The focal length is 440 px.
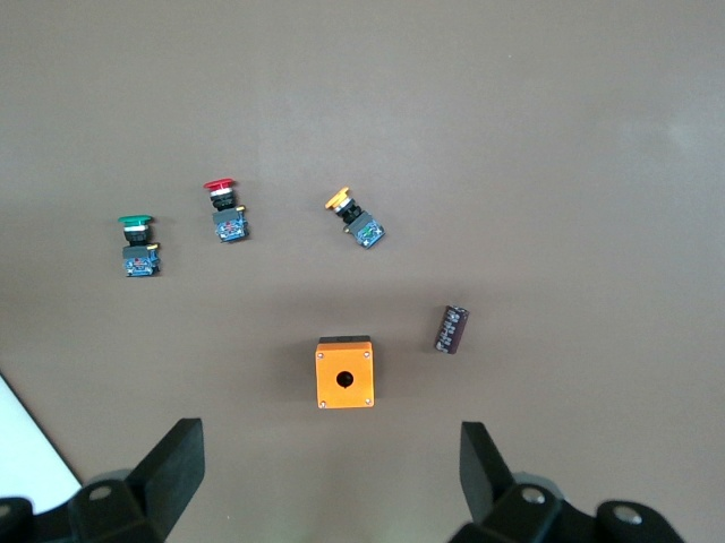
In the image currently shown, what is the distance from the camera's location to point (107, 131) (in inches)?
22.17

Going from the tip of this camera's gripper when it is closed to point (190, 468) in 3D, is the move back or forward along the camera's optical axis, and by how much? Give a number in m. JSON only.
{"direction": "back", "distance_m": 0.023}

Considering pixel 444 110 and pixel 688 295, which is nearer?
pixel 444 110

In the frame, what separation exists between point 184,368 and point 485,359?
42.7 cm

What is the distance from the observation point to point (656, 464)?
0.657m

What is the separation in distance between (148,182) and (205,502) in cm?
47.1

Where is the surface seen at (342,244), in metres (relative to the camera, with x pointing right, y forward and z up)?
(-0.031, 0.594, 0.038)

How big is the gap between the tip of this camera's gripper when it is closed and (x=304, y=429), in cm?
50.5

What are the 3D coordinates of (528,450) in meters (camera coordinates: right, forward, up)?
(0.243, 0.649, -0.265)

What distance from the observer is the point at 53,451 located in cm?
62.2

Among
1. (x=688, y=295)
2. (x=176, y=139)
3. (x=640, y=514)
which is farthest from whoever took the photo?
(x=688, y=295)

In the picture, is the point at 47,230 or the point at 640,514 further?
the point at 47,230

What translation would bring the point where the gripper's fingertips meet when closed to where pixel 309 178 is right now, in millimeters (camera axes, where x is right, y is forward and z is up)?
(-62, 415, 185)

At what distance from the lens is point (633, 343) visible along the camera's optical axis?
62.7 cm

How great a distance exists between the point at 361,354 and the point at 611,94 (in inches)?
18.61

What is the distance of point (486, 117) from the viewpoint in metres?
0.573

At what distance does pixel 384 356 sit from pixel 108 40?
54.6 cm

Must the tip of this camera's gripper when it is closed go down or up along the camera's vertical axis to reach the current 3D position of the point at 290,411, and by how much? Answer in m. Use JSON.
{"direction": "down", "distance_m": 0.139}

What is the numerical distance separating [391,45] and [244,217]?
0.957ft

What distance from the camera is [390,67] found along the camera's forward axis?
560mm

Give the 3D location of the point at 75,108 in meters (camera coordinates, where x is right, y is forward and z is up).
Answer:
(-0.372, 0.557, 0.213)

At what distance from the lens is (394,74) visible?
56.1cm

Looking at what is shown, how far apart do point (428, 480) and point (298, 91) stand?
1.906 ft

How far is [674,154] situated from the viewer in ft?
1.924

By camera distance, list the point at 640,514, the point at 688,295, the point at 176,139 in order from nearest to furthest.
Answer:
the point at 640,514 → the point at 176,139 → the point at 688,295

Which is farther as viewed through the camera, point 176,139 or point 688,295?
point 688,295

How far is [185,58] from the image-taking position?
55.2 cm
